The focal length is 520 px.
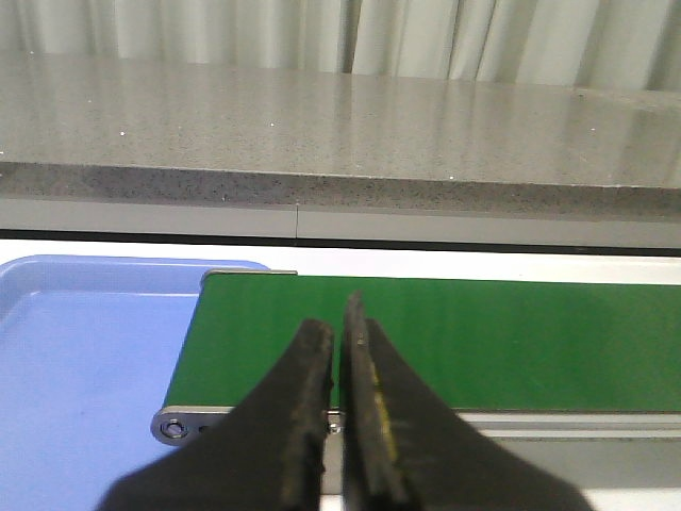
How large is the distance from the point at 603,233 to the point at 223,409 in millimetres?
525

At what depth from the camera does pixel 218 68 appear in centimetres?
110.1

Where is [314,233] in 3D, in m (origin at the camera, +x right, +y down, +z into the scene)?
(-0.032, 0.002, 0.623)

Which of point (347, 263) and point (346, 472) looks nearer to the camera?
point (346, 472)

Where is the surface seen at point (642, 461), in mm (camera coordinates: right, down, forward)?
(215, 164, 375)

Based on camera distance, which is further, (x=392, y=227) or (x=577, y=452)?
(x=392, y=227)

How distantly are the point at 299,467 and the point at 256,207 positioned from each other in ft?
1.809

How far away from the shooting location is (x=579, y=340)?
0.385 meters

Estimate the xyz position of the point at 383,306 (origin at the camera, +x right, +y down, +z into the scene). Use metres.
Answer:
(0.033, 0.059, 0.411)

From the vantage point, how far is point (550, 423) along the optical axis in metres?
0.322

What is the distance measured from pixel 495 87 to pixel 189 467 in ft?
3.790

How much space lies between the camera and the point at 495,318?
40.5 cm

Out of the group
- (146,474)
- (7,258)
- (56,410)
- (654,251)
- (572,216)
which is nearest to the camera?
(146,474)

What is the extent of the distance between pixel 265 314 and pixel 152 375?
109mm

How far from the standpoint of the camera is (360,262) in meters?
0.603

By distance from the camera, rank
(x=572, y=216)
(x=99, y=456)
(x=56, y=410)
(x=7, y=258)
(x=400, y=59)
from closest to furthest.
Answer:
(x=99, y=456) < (x=56, y=410) < (x=7, y=258) < (x=572, y=216) < (x=400, y=59)

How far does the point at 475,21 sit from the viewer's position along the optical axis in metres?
1.097

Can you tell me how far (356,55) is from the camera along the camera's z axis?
112.6 centimetres

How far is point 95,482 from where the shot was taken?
13.03 inches

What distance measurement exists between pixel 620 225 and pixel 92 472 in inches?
23.84

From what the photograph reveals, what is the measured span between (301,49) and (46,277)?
31.21 inches

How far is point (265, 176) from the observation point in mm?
581

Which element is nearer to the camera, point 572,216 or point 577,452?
point 577,452
